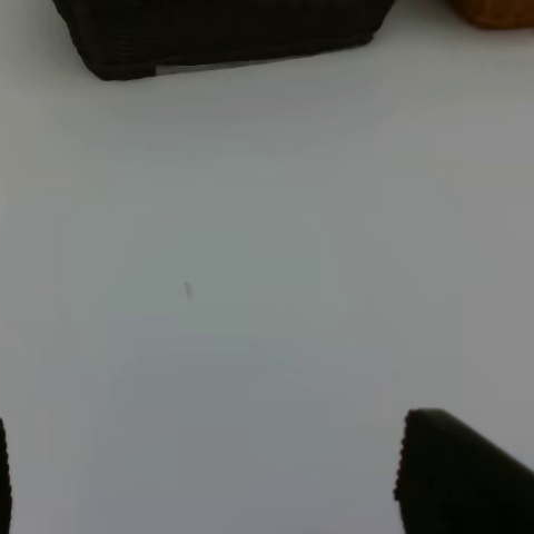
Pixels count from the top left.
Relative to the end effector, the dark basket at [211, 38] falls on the right.
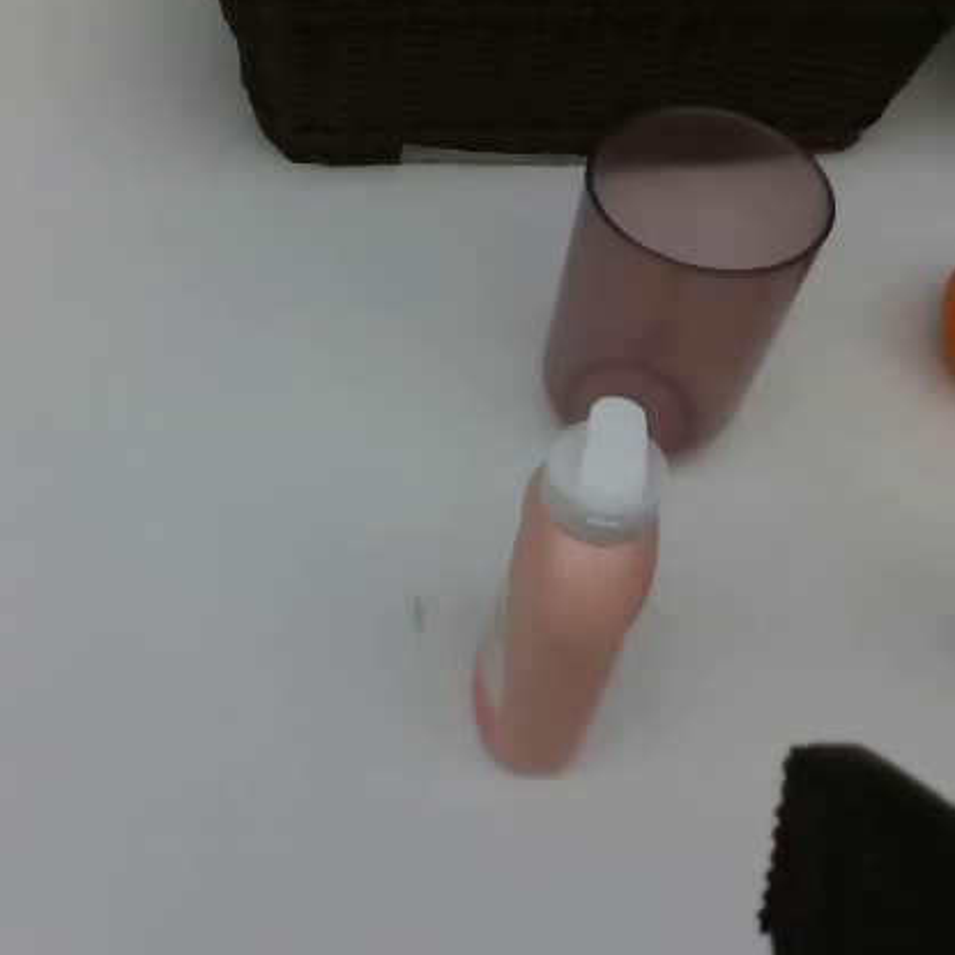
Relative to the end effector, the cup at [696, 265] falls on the right.
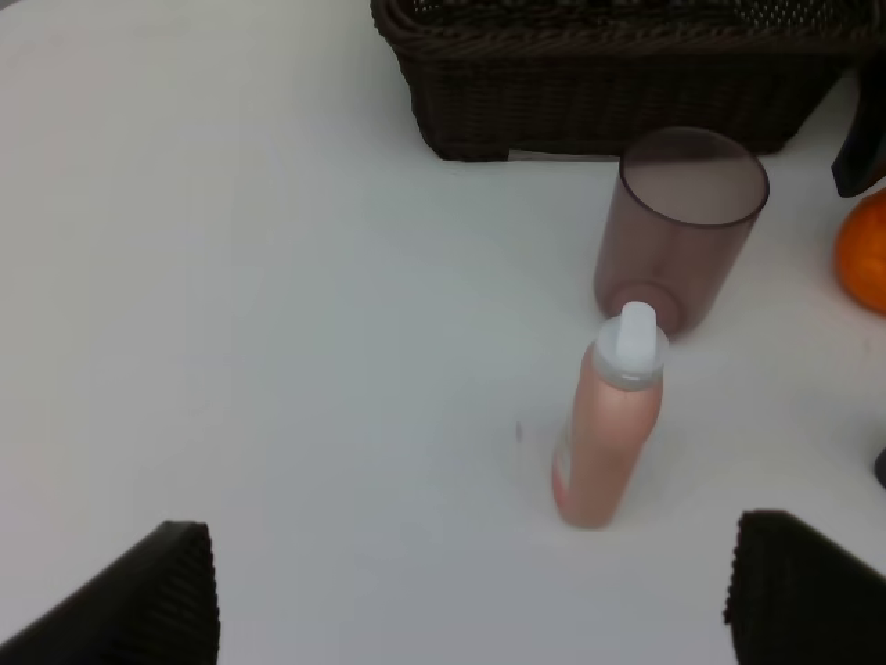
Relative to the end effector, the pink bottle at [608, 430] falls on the right.
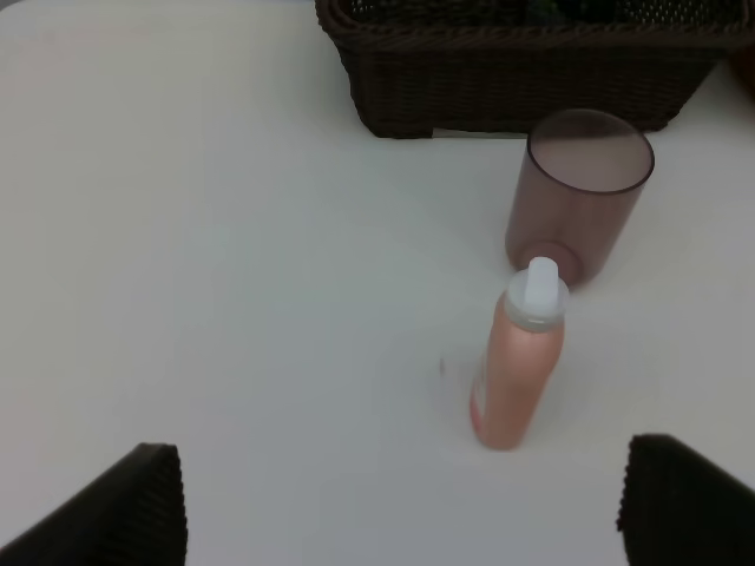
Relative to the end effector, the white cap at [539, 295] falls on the right.
